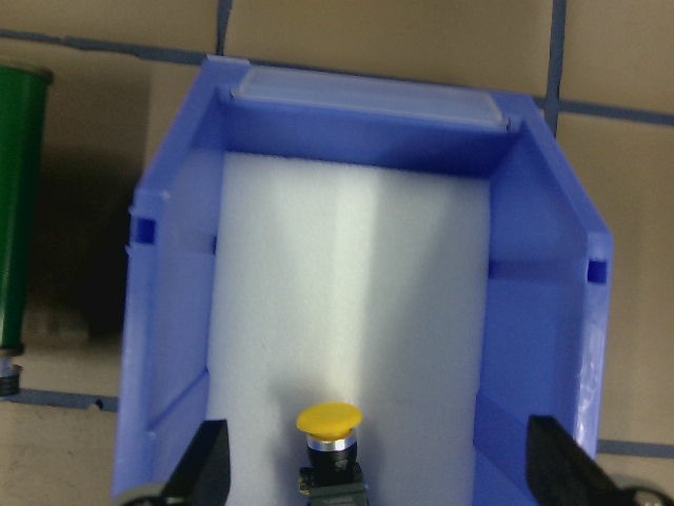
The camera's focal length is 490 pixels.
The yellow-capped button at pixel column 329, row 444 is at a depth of 27.3 centimeters.
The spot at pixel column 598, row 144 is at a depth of 35.3 centimeters.
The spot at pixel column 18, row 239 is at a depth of 26.5 centimeters.
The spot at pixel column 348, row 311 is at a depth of 30.8 centimeters.
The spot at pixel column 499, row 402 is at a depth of 28.3 centimeters.
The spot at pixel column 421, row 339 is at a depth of 31.0 centimeters.
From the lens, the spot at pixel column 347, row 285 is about 30.8 centimeters away.
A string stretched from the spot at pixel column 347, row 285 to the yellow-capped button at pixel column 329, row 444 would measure 9.4 centimeters.
